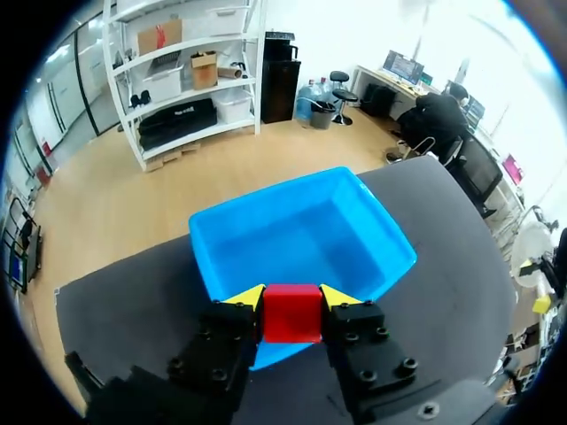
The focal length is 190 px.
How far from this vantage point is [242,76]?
1133 mm

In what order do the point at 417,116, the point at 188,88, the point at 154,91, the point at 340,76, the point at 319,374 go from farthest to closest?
the point at 340,76 → the point at 417,116 → the point at 188,88 → the point at 154,91 → the point at 319,374

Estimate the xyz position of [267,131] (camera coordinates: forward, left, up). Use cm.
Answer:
(162.7, 22.7, 80.6)

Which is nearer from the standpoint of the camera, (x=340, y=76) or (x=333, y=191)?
(x=333, y=191)

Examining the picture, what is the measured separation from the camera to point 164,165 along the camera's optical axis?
125.6 cm

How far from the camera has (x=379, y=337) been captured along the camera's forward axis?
0.060m

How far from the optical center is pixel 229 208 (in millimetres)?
197

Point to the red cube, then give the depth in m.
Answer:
[291, 312], 0.095 m

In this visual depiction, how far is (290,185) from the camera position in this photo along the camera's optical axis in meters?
0.223

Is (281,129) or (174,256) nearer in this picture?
(174,256)

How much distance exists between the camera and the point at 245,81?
3.657ft

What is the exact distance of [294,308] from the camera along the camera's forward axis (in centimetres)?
9.6

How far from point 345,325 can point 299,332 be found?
0.036m

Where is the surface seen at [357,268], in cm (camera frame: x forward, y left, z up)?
(24.7, -9.3, -7.4)

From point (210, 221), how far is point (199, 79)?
1292 mm

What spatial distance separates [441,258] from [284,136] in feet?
5.249

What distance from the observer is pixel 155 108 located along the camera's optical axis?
2.865ft

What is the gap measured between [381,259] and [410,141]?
1650 mm
